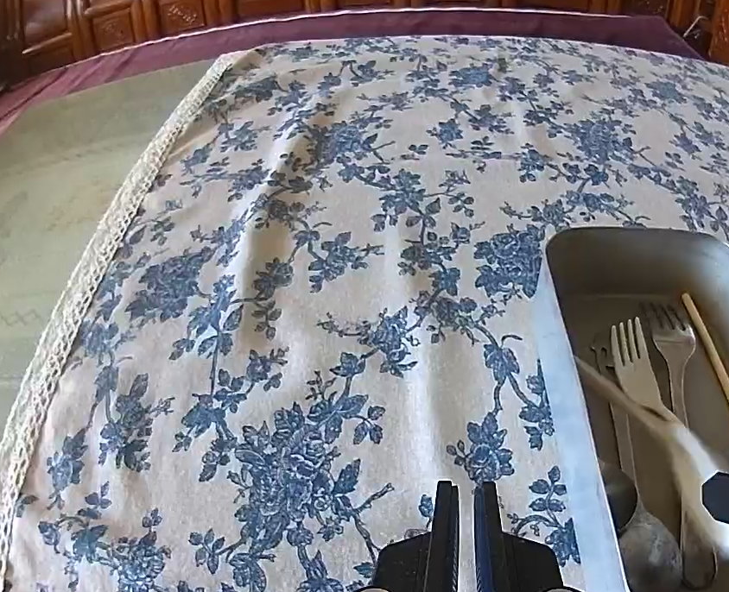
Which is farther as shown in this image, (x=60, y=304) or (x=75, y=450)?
(x=60, y=304)

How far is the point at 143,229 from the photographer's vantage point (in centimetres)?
39.9

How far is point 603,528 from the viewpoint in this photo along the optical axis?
0.552 feet

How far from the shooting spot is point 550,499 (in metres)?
0.218

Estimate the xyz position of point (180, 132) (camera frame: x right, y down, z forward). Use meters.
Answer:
(-0.193, -0.170, 0.509)

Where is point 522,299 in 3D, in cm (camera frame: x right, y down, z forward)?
(9.3, 0.1, 30.7)

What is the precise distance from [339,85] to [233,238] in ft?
0.846

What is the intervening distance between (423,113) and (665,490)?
0.388 m

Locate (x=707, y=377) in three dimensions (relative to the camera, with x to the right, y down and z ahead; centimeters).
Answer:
(19.0, 4.2, 24.9)

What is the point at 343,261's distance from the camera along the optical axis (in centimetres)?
34.6

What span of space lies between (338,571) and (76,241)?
1.158ft

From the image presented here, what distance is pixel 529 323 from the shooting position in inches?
11.54

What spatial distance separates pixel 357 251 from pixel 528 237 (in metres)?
0.115

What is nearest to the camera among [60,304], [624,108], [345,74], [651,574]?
[651,574]

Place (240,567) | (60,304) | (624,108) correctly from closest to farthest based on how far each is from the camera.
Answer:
(240,567)
(60,304)
(624,108)

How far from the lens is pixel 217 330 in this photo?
1.017 ft

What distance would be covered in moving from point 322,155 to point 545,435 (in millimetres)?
303

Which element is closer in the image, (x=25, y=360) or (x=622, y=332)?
(x=622, y=332)

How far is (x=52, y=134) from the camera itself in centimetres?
60.1

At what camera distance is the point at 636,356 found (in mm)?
251

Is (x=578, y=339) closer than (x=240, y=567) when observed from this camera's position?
No

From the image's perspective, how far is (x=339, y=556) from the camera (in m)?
0.210

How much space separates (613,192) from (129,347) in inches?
14.29
